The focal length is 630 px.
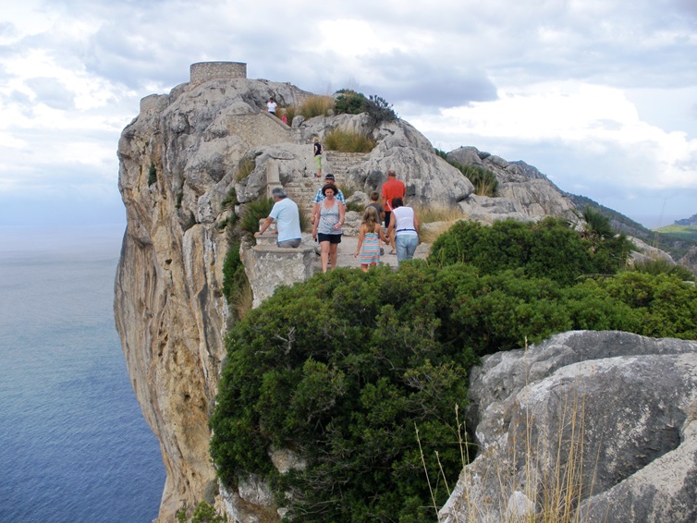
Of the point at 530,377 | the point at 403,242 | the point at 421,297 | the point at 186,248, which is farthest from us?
the point at 186,248

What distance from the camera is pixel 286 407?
5.94 meters

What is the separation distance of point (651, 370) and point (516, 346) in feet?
6.56

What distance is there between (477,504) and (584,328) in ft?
8.66

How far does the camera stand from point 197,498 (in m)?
18.2

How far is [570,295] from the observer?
669 cm

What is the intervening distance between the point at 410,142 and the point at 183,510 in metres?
12.6

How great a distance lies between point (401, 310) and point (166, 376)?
15.5 metres

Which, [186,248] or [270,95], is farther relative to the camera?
[270,95]

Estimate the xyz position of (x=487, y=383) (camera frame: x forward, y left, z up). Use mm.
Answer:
(5656, -1235, -1087)

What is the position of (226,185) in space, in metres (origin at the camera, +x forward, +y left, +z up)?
(15.30, 2.96, 1.84)

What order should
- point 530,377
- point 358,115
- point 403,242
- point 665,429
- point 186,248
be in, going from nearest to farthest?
point 665,429, point 530,377, point 403,242, point 186,248, point 358,115

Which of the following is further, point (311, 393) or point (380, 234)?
point (380, 234)

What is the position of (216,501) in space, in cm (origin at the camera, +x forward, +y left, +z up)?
(1024, 212, -387)

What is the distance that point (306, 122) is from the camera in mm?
21646

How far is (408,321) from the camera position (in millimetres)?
6299

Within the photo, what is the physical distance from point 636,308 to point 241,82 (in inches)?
708

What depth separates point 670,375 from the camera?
395 centimetres

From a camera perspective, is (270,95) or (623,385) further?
(270,95)

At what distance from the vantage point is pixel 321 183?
48.5ft

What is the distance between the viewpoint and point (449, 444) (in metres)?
5.44

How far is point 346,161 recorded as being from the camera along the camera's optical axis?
1836 cm

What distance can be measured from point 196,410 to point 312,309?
47.1 feet
